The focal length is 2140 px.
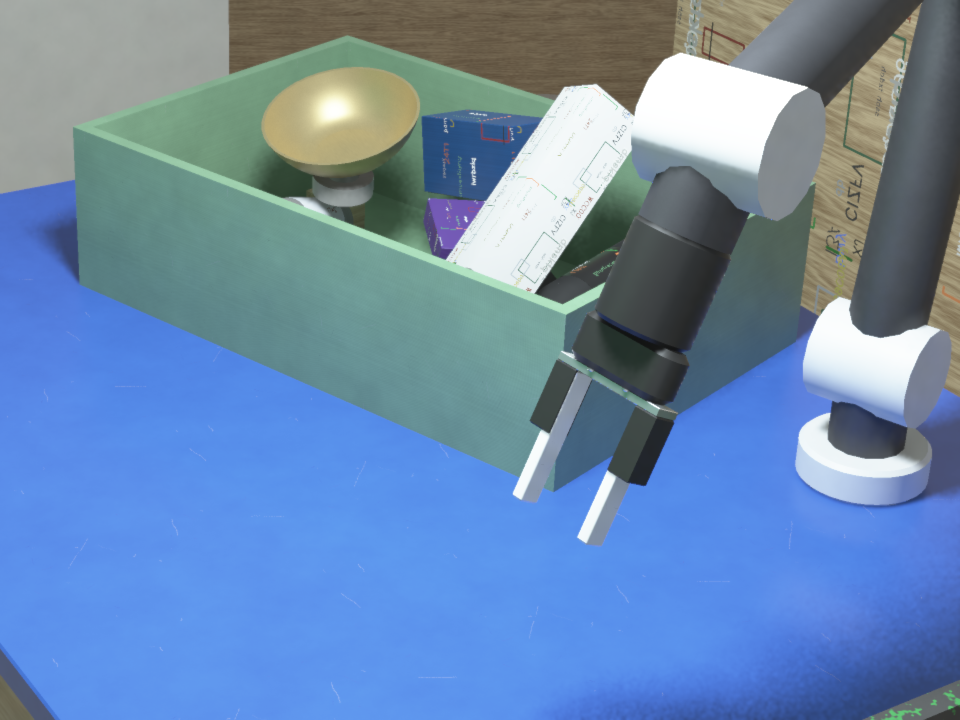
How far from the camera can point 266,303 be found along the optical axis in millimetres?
1990

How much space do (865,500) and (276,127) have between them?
28.44 inches

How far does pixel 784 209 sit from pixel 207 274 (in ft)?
2.564

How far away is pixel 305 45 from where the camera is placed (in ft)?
17.082

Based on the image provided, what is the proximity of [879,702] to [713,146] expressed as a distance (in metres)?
0.472

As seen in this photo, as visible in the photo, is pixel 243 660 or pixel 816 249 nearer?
pixel 243 660

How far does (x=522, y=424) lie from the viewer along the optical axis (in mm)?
1832

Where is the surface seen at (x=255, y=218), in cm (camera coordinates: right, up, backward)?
(-20.6, 13.0, -196.0)

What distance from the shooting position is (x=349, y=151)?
216.4cm

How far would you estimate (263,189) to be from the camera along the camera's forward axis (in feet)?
7.600

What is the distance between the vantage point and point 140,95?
3.653 meters

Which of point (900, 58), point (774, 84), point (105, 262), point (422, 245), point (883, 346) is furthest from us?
point (900, 58)

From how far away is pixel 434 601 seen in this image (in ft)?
5.506

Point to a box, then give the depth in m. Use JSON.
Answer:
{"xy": [471, 150], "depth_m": 2.093}

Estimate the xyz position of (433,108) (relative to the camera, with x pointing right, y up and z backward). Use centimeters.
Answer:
(-5.0, 27.1, -230.3)

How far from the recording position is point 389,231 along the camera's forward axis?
2.307 m

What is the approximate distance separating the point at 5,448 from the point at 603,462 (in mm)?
523

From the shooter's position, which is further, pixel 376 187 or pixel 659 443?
pixel 376 187
